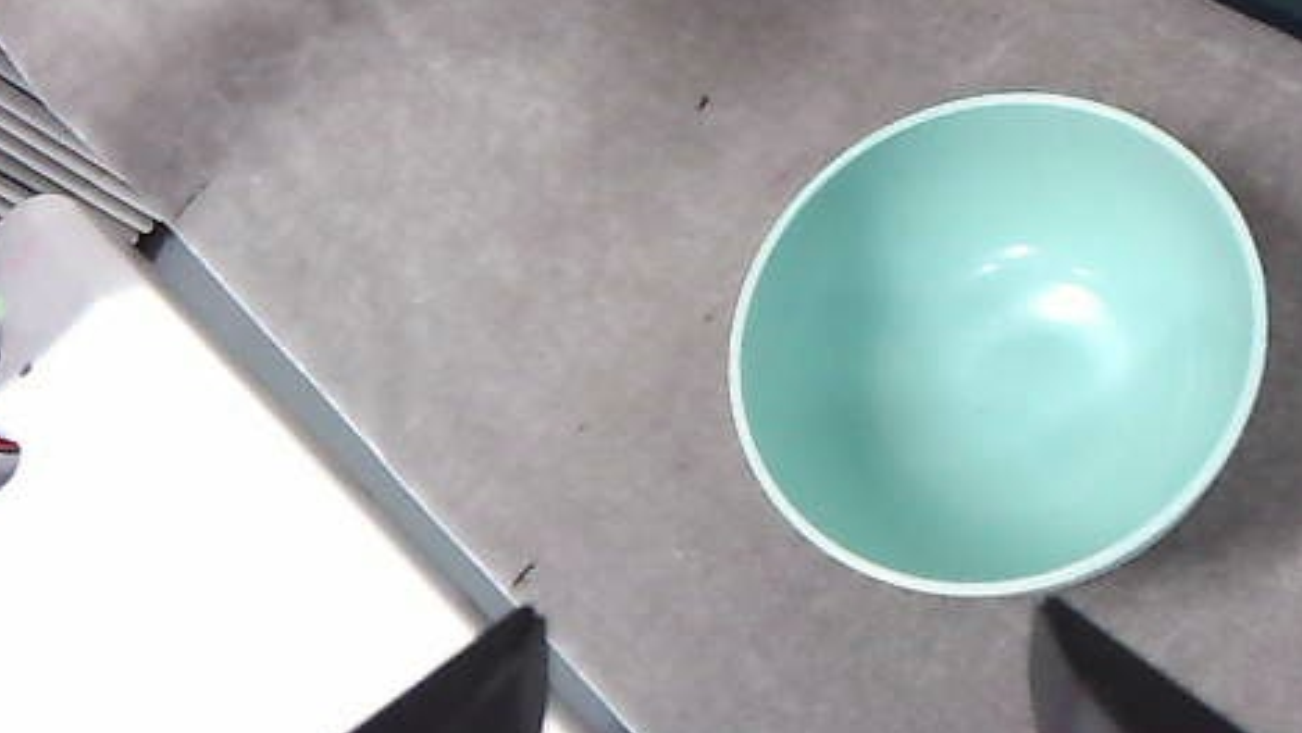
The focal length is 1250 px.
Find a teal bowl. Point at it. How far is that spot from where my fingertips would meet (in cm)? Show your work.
Where the fingertips would meet: at (792, 644), depth ≈ 12.3 cm
Teal bowl: at (1000, 340), depth ≈ 32.6 cm
Forward = object depth - fingertip depth = 32.6 - 12.3 = 20.3 cm
Right of the fingertips ≈ 5.6 cm
Down from the fingertips ≈ -3.1 cm
Straight-line distance = sqrt(forward^2 + right^2 + down^2) = sqrt(20.3^2 + 5.6^2 + (-3.1)^2) = 21.3 cm
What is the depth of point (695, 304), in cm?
37.5
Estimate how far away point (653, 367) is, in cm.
37.2
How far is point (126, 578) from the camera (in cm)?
41.6
